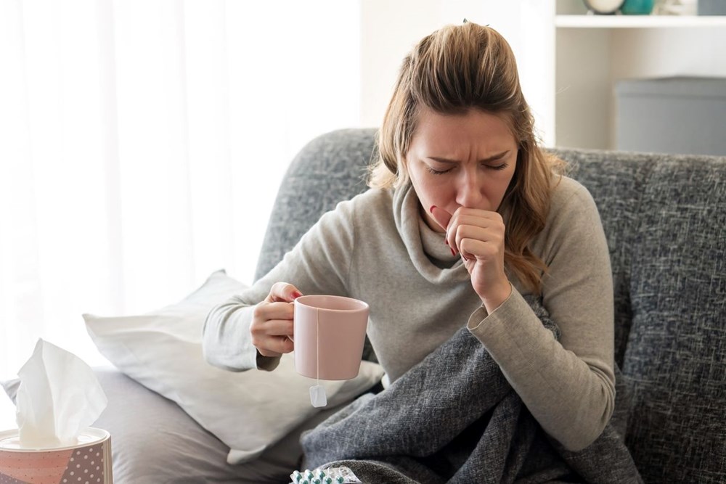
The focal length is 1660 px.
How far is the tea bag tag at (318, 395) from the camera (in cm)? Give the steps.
Edge pixels: (318, 384), (318, 408)
True size ≈ 2.7 cm
Apparent size = 408 - 384 = 24 px
Distance = focal length × true size / apparent size = 1660 × 2.7 / 24 = 186.8 cm
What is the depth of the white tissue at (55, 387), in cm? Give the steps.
Edge pixels: (42, 339), (42, 448)
True size ≈ 11.4 cm
Apparent size = 448 - 339 = 109 px
Distance = focal length × true size / apparent size = 1660 × 11.4 / 109 = 173.6 cm
